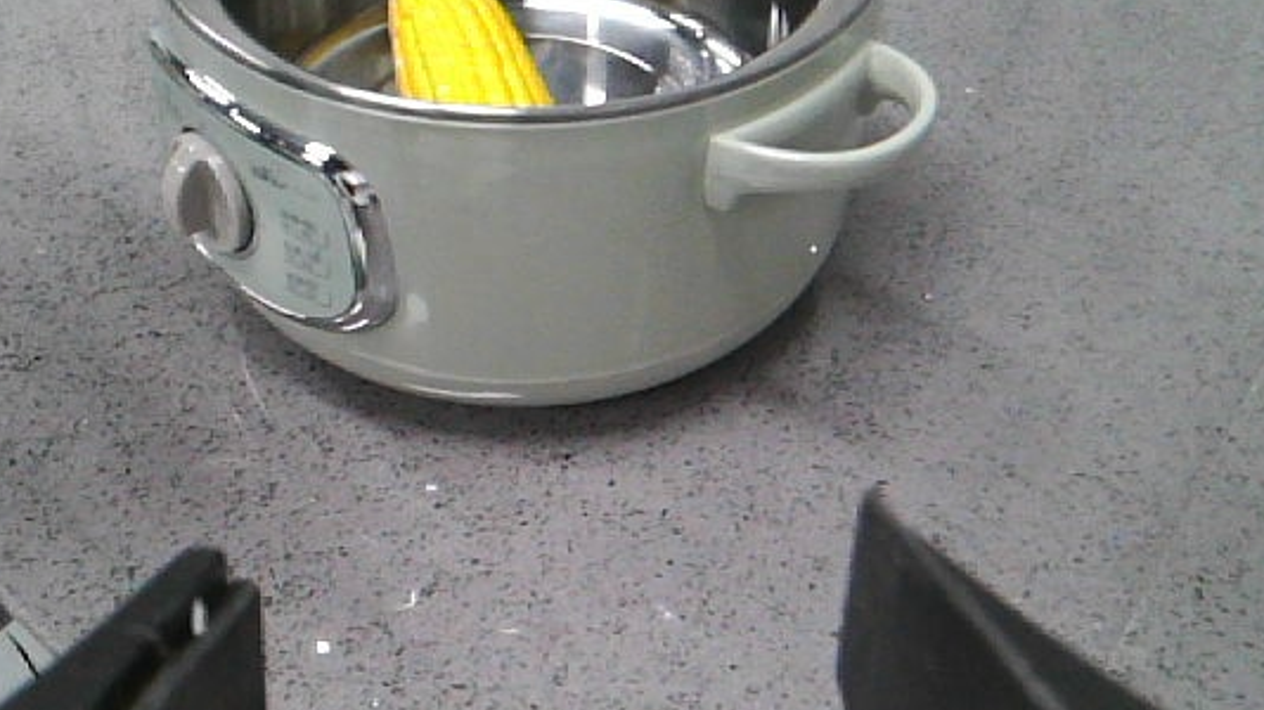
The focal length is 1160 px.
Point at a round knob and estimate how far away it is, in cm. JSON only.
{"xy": [207, 202], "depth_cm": 35.5}
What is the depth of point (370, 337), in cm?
36.3
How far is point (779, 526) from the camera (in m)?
0.373
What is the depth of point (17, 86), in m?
0.550
